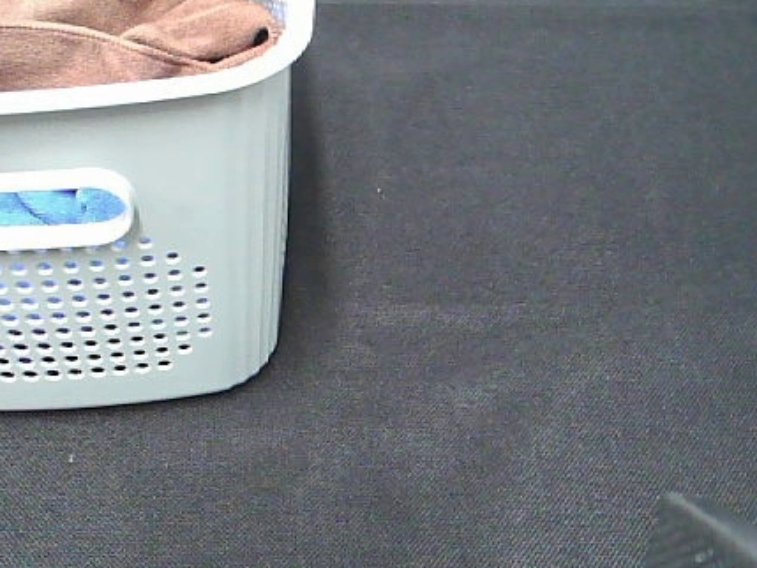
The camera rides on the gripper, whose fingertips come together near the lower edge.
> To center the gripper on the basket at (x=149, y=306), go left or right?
left
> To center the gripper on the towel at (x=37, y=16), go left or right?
left
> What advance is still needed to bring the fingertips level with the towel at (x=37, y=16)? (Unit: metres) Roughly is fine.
about 0.41 metres
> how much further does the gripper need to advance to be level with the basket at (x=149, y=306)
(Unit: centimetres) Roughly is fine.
about 25 centimetres
